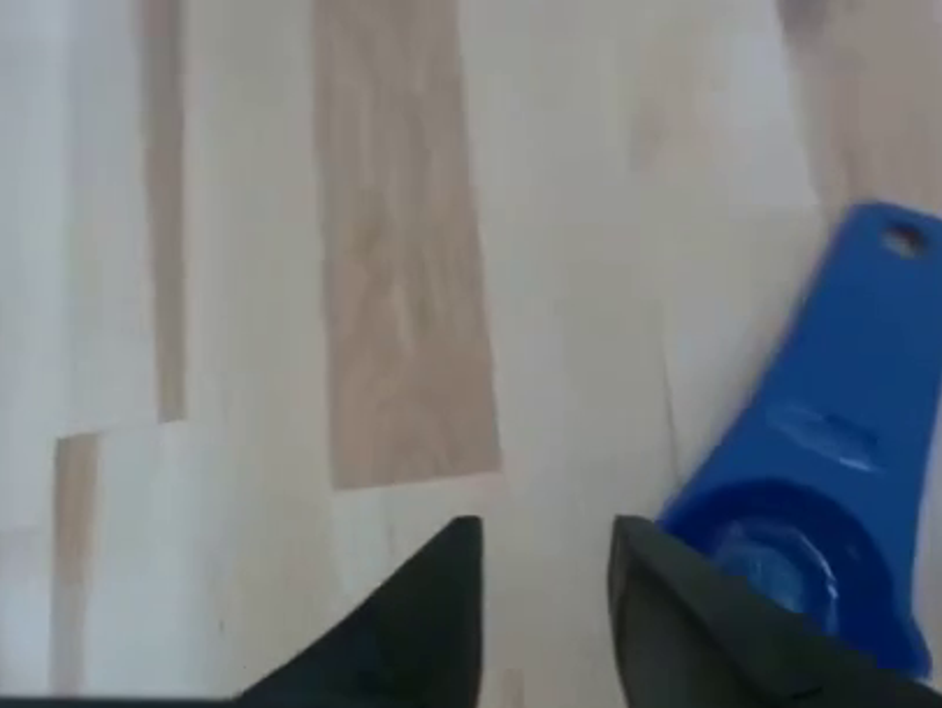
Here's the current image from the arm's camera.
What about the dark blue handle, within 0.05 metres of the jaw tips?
No
